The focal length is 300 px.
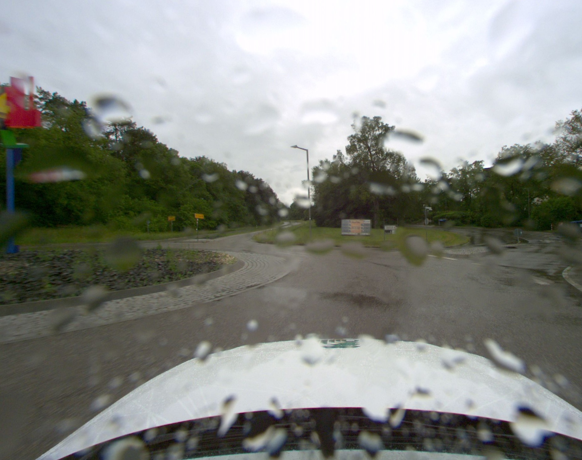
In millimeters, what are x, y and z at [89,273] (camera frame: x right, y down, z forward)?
(-5190, 1129, 8669)

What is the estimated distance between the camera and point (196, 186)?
76283 mm

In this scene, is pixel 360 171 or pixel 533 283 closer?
pixel 533 283

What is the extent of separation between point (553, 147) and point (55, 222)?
186 feet

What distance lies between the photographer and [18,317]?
5.70 meters

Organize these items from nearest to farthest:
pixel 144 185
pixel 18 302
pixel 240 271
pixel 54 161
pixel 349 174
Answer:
pixel 18 302 → pixel 240 271 → pixel 54 161 → pixel 144 185 → pixel 349 174

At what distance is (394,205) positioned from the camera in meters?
57.8

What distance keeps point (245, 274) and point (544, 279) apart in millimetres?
9017

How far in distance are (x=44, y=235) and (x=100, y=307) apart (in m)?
29.6

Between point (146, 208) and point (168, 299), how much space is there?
46.6m

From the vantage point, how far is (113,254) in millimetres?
11406

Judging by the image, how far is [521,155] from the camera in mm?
47242

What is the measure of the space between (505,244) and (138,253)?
2136 cm

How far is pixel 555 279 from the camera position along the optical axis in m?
7.65

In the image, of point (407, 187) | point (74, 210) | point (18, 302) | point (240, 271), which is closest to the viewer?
point (18, 302)

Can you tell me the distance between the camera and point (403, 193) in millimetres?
63807

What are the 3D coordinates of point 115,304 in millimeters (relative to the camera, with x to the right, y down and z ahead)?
(-3361, 1431, 6384)

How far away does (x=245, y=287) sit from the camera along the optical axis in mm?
7612

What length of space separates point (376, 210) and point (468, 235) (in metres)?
22.1

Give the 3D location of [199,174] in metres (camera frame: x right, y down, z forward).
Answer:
(-23.46, -14.46, 82.64)

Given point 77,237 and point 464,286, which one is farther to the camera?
point 77,237

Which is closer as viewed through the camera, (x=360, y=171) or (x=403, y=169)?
(x=360, y=171)

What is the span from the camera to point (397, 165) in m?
53.8
